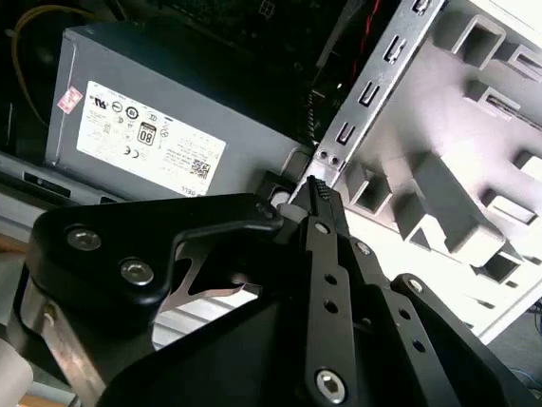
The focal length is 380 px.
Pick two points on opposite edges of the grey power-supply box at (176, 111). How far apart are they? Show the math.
Actual span ≈ 15.2 cm
Edge pixels: (52, 111), (301, 111)
Apparent span = 301 - 52 = 249 px
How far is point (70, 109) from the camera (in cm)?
20.4
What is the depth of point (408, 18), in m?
0.161
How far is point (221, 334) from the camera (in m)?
0.075
